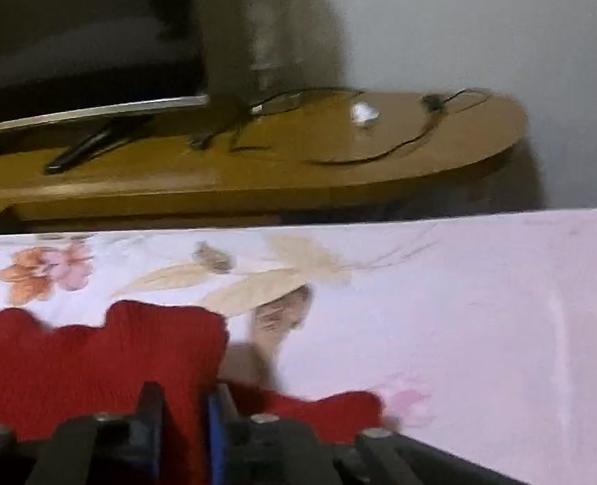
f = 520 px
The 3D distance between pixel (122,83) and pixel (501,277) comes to 62.1 cm.
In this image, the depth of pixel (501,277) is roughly 25.3 cm.
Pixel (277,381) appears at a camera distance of 19.7 cm.
